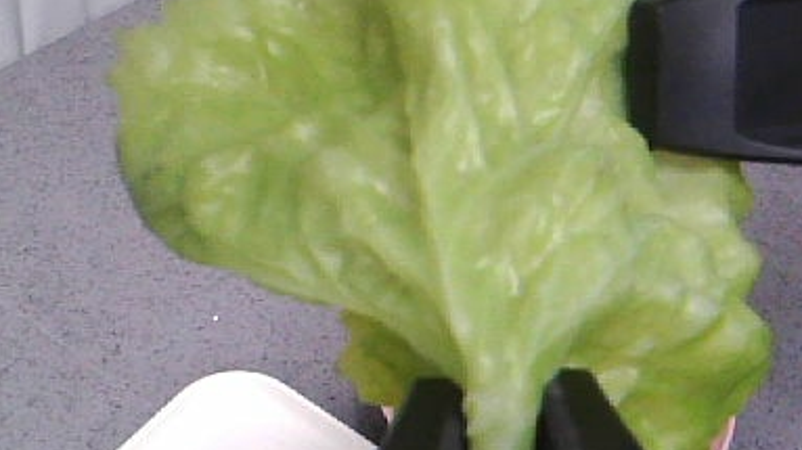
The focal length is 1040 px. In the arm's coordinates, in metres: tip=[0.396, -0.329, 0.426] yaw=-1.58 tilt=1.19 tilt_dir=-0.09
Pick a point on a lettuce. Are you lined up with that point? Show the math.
Lettuce: pixel (457, 124)
Where the gripper would land if lowered vertically: (494, 441)
Error right in the image ≈ -0.009 m
Error up in the image ≈ 0.027 m
Image right, in the arm's axes = (cos(yaw), sin(yaw)) = (cos(-1.58), sin(-1.58)) = (-0.009, -1.000)
Image up, in the arm's axes = (-sin(yaw), cos(yaw)) = (1.000, -0.009)
Move = error right × image right + error up × image up = -0.009 × (-0.009, -1.000) + 0.027 × (1.000, -0.009) = (0.027, 0.009) m
Goal = tip + move = (0.396, -0.329) + (0.027, 0.009) = (0.423, -0.320) m
Distance to move = √(0.027² + 0.009²) = 0.028 m
Lined up (within 0.02 m)? 0.028 ≥ 0.02, so no
